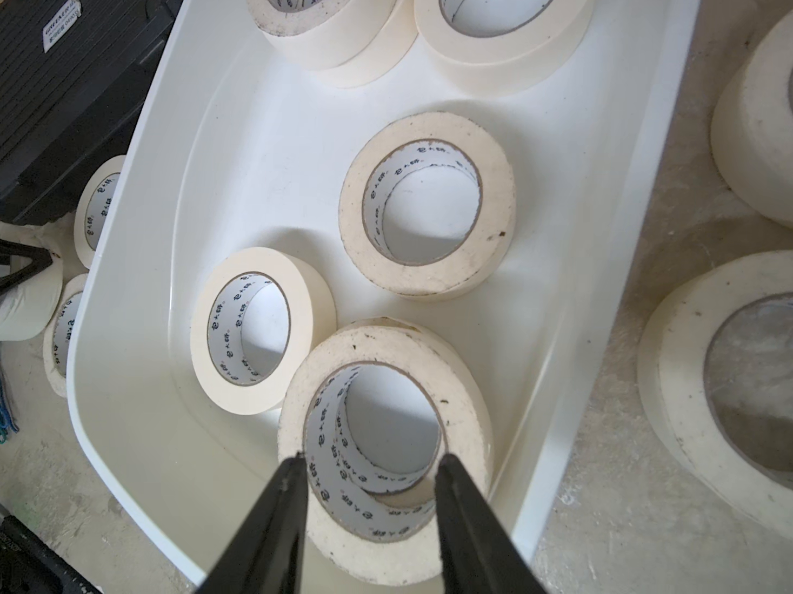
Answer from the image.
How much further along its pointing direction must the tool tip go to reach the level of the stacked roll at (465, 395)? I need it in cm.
6.7 cm.
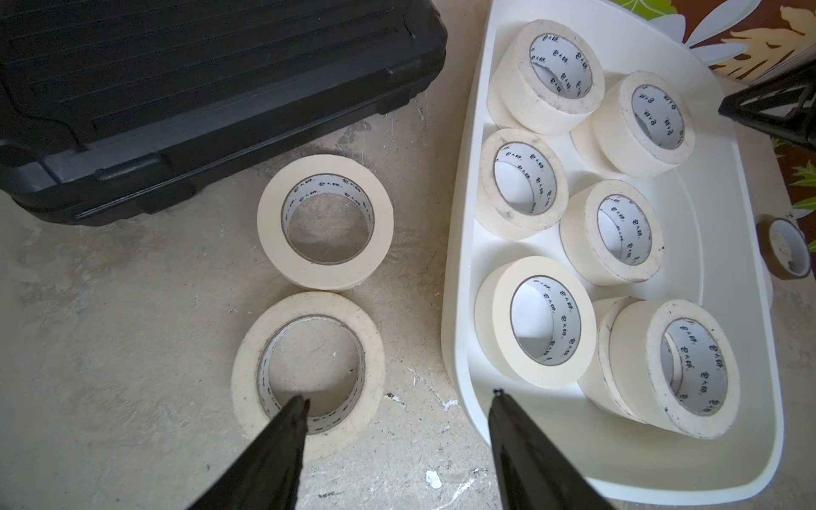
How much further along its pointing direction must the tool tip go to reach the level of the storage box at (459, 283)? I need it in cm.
11.2 cm.
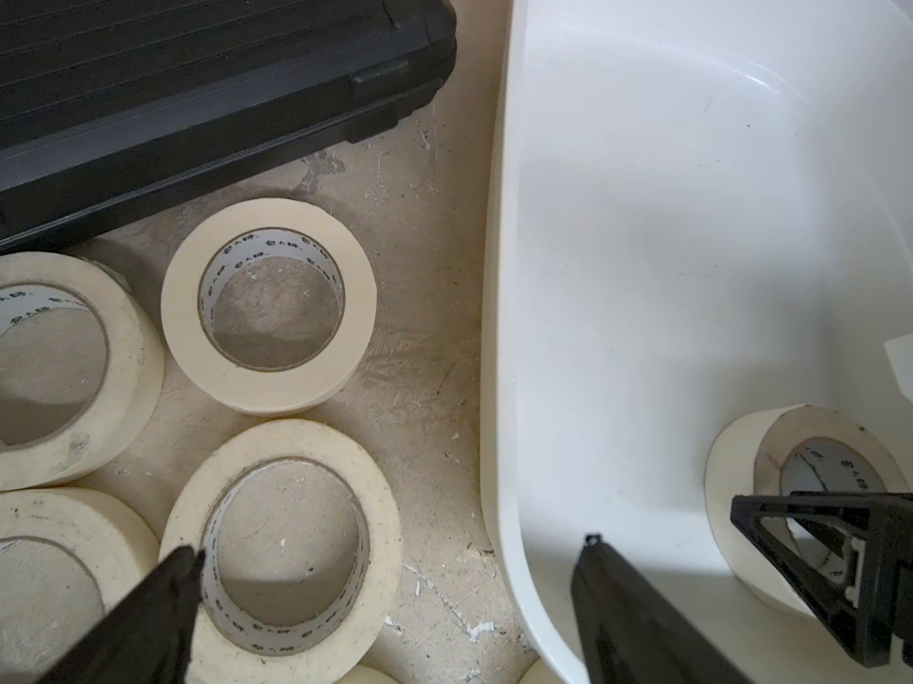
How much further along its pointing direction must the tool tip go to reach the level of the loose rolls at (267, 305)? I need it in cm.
19.9 cm.
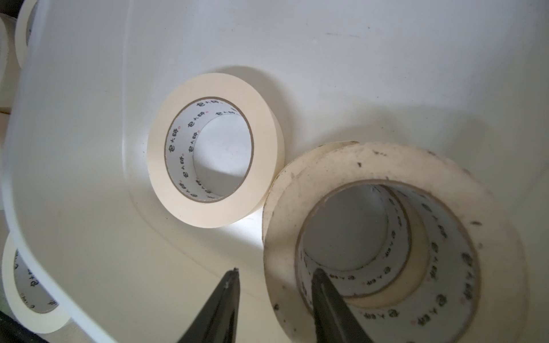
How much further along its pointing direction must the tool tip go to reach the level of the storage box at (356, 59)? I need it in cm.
12.8 cm.
